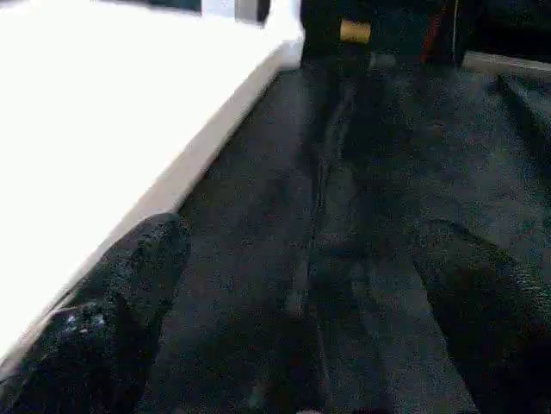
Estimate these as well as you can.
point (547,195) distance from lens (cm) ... 27.7
